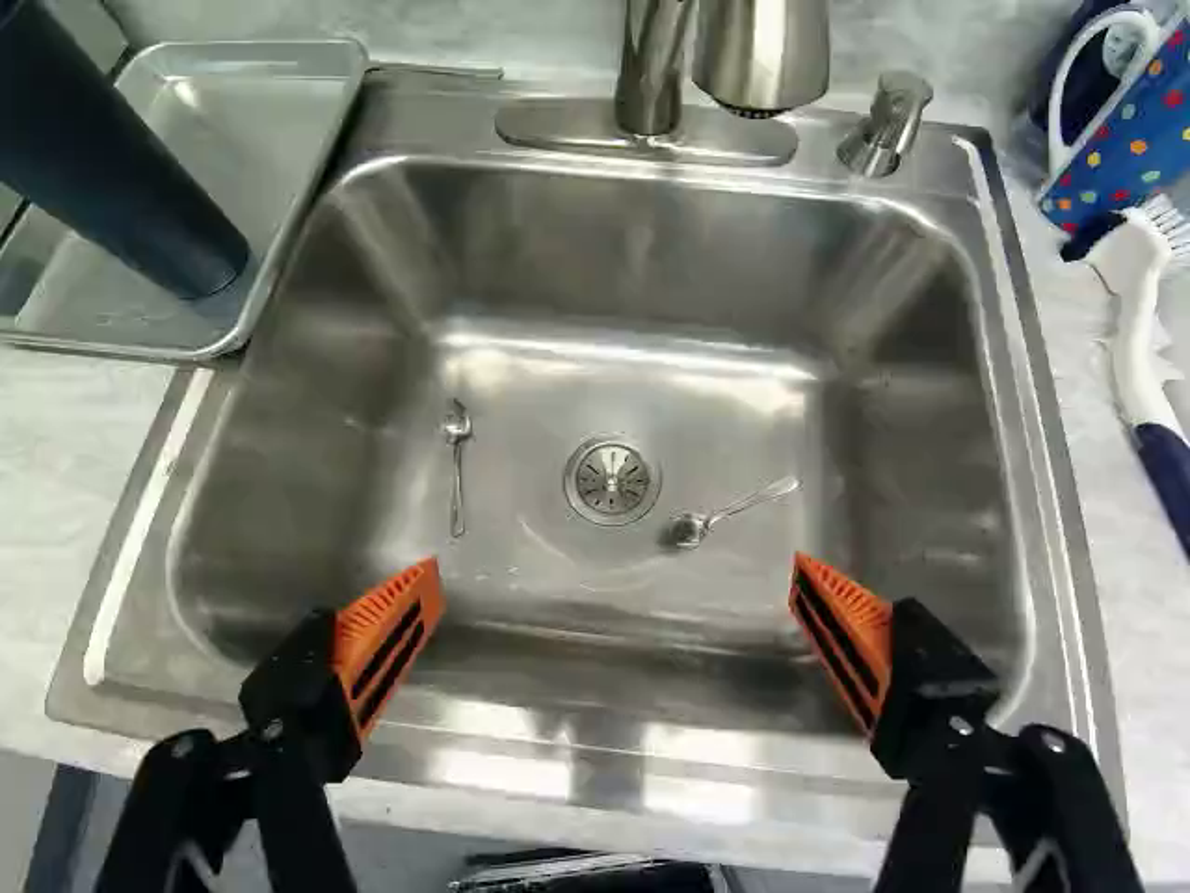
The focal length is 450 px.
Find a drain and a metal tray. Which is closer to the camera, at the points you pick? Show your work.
Drain: at (614, 480), depth ≈ 51.0 cm
Metal tray: at (222, 348), depth ≈ 28.8 cm
Depths: 28.8 < 51.0
Closer: metal tray
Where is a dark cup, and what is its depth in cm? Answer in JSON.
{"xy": [118, 166], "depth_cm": 24.2}
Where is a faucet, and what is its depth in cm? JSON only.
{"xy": [651, 66], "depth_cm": 30.9}
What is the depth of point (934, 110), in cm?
39.7
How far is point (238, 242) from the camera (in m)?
0.326
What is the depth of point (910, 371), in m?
0.393
